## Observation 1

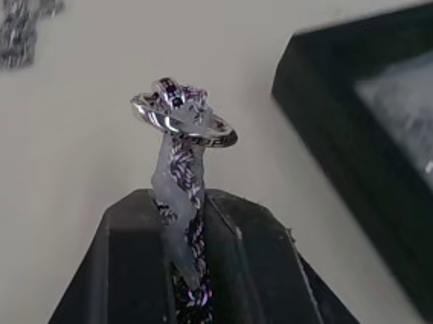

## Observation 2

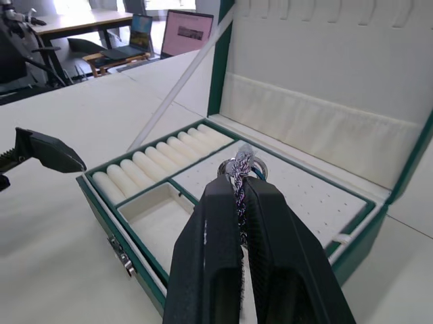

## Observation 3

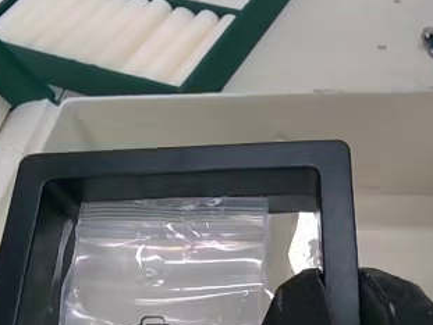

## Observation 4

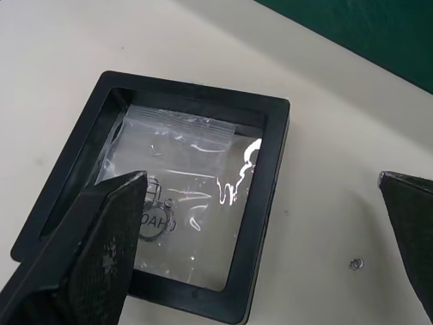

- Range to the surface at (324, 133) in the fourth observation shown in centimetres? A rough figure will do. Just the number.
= 12
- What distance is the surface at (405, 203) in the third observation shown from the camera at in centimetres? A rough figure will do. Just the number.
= 22
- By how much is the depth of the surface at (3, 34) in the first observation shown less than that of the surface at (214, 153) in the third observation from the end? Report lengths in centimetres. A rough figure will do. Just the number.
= 12
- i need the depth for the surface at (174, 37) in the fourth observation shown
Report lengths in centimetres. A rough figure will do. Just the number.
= 15
